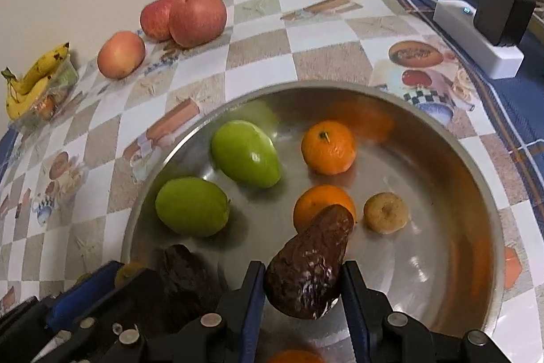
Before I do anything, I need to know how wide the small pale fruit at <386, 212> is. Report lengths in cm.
2.6

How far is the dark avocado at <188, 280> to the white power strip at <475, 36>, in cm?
32.0

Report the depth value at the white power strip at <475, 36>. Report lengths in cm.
19.3

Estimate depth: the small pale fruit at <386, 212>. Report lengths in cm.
14.7

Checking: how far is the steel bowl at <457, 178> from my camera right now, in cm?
14.4

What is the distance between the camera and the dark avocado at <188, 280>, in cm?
14.2

